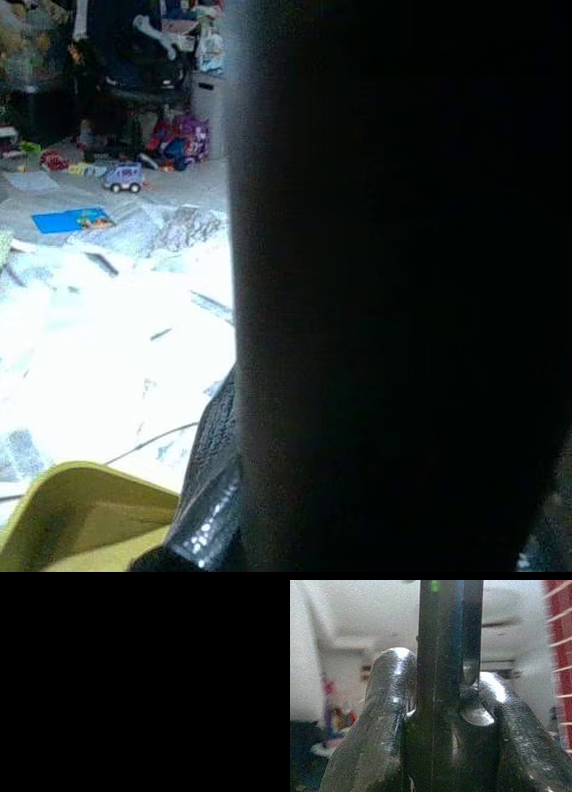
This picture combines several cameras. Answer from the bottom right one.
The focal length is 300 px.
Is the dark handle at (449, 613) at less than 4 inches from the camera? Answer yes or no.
yes

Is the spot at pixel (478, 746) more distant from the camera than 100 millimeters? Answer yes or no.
no

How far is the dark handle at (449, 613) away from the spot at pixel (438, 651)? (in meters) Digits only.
0.008

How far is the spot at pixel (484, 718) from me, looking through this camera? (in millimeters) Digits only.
65

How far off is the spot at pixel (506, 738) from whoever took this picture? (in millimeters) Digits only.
63

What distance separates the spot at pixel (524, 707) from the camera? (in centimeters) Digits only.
7.1

